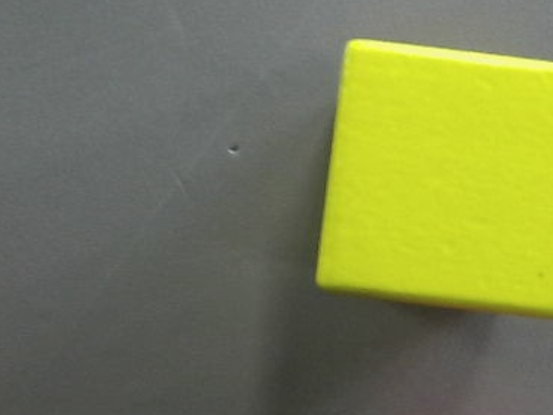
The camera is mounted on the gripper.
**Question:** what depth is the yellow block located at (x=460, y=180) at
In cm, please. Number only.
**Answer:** 12.9

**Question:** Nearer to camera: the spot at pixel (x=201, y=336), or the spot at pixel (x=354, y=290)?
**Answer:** spot at pixel (x=354, y=290)

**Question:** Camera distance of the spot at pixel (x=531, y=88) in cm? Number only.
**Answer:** 12.9

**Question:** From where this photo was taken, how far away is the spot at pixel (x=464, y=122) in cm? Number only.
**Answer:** 12.9

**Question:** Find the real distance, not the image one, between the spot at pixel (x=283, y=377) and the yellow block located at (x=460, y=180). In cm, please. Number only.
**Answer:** 7.9

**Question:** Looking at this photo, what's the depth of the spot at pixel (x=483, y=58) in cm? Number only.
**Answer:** 13.1

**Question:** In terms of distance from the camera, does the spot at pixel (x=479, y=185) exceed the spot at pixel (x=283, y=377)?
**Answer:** no

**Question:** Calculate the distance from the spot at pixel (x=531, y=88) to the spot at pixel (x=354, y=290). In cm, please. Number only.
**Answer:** 5.0

